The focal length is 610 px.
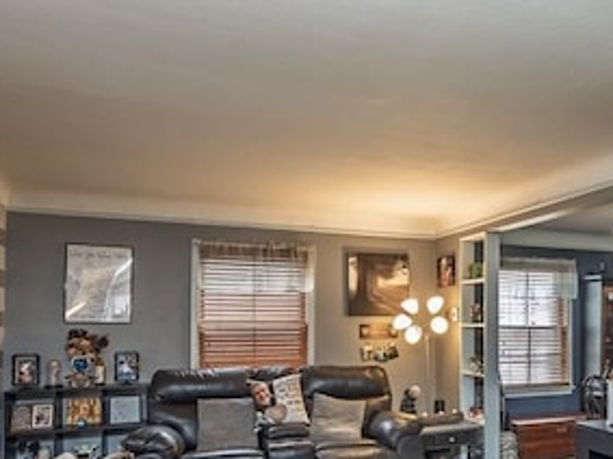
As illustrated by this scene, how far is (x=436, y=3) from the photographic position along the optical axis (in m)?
2.08

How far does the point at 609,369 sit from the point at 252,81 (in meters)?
5.18

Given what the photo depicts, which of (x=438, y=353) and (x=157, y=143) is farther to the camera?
(x=438, y=353)

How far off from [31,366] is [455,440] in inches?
139

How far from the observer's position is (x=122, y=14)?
2.39 m

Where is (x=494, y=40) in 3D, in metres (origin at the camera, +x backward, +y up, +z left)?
(-2.30, 0.70, -0.72)

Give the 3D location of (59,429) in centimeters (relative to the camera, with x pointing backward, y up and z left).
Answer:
(-506, -159, 187)

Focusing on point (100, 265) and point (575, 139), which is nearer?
point (575, 139)

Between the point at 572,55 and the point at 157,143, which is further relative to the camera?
the point at 157,143

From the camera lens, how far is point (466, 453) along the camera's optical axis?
4971mm

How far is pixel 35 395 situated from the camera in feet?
16.8

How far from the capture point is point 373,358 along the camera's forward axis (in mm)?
6034

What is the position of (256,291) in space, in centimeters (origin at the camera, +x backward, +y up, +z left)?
(-597, -61, 43)

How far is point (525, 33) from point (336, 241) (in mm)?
4054

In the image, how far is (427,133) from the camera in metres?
3.47

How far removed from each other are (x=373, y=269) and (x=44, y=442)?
318 cm

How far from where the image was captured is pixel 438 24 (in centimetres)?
222

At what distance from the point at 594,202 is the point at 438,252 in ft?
8.28

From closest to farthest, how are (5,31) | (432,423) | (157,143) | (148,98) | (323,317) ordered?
(5,31) < (148,98) < (157,143) < (432,423) < (323,317)

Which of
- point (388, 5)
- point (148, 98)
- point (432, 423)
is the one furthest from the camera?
point (432, 423)

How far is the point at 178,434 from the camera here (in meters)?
4.79

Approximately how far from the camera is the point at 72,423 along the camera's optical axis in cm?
514

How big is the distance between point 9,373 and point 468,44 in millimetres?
4608
